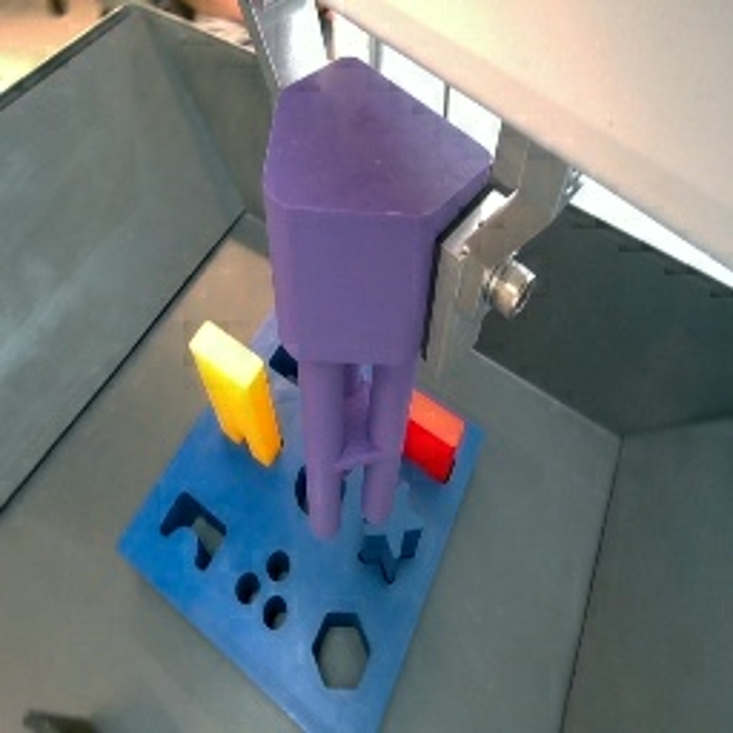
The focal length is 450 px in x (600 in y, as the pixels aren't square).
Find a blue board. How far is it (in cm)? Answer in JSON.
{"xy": [256, 588], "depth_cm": 36.8}
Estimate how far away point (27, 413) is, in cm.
42.9
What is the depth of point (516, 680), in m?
0.368
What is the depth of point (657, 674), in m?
0.325
